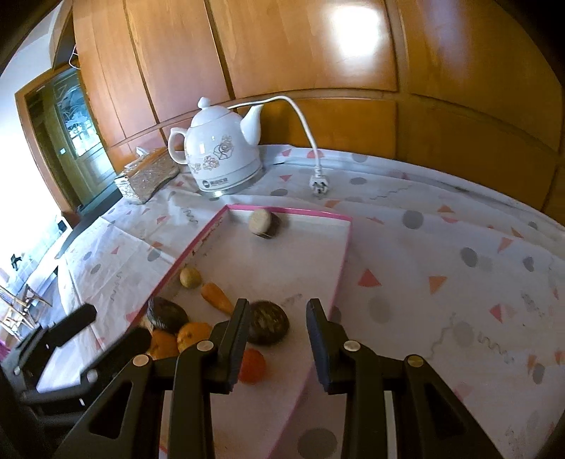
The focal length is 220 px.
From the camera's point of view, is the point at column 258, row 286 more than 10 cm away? Yes.
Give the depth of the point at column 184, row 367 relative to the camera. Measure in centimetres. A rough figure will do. 6 cm or so.
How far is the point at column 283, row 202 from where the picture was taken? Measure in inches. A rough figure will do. I'd estimate 12 in.
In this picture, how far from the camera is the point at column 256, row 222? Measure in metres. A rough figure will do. I'd estimate 0.29 m.
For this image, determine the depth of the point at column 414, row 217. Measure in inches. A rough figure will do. I'd say 10 in.
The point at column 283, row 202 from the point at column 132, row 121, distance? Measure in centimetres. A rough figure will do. Somewhere around 87 cm.
